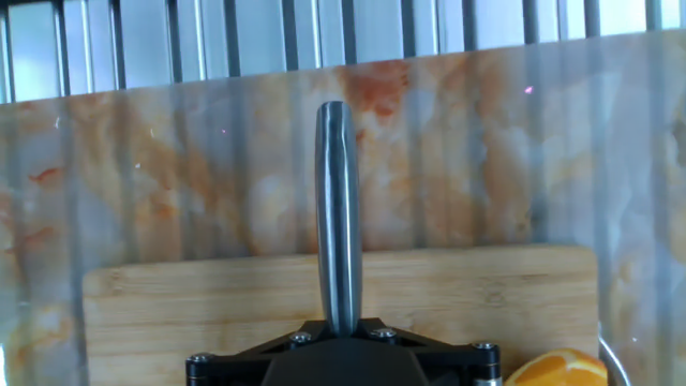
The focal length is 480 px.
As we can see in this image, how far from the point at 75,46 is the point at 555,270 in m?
0.360

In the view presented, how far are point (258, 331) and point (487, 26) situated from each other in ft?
0.835

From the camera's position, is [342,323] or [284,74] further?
[284,74]

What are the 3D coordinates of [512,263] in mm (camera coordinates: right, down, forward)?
(107, 41, 315)

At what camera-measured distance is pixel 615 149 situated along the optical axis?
0.324 m

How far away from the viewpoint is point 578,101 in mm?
324

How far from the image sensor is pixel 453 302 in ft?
1.037

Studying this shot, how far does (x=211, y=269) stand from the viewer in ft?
1.054

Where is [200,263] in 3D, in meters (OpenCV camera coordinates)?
(-0.098, 0.042, 0.322)

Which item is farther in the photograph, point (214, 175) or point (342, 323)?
point (214, 175)

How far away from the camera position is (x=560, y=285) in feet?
1.028

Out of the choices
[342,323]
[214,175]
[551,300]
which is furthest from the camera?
[214,175]

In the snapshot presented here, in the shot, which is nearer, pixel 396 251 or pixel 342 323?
pixel 342 323

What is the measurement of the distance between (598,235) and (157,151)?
30.7cm

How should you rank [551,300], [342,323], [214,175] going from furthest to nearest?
[214,175] → [551,300] → [342,323]

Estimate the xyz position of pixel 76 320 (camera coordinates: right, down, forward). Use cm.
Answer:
(-19.2, 8.5, 34.4)

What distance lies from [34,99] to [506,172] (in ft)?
1.091

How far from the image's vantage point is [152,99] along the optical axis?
337mm

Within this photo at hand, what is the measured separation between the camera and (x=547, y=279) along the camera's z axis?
1.029 feet

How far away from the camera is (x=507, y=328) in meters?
0.315

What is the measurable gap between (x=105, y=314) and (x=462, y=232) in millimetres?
246

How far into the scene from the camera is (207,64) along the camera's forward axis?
336 mm

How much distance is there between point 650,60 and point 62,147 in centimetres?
40.4
